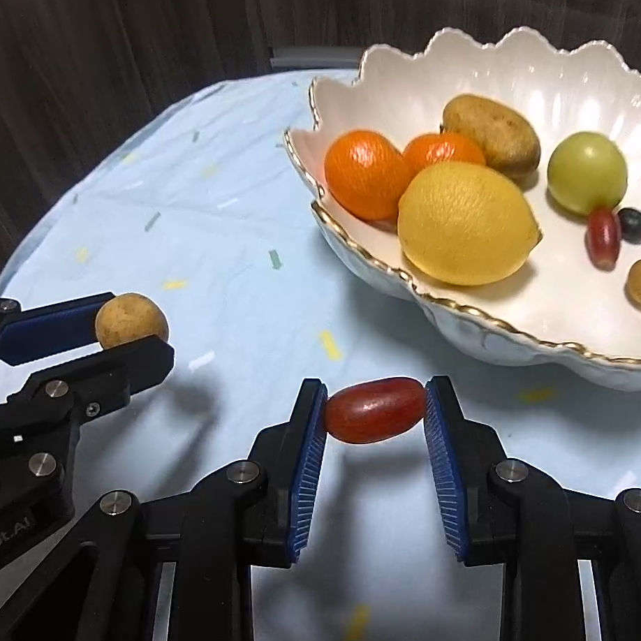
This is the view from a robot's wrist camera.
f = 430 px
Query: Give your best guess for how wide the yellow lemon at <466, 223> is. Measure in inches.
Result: 2.3 inches
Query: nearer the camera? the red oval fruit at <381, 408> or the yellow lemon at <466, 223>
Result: the red oval fruit
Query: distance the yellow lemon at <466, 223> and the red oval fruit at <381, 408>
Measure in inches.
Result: 3.4 inches
